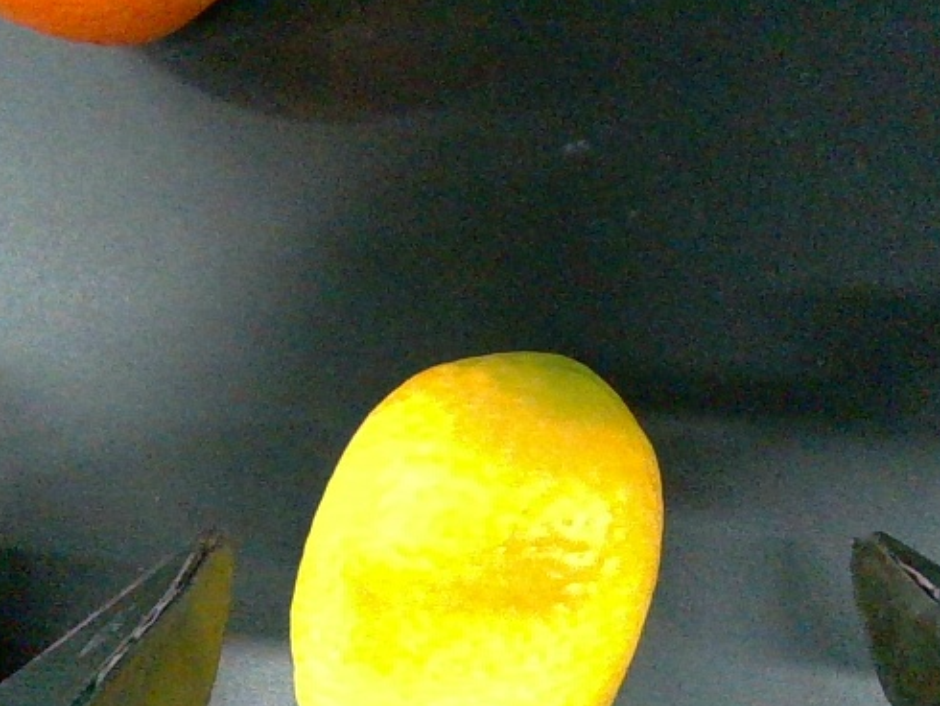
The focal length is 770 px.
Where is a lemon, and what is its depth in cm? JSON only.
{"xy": [478, 591], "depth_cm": 10.2}
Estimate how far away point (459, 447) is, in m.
0.11
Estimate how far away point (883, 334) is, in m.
0.14
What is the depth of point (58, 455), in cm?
17.9
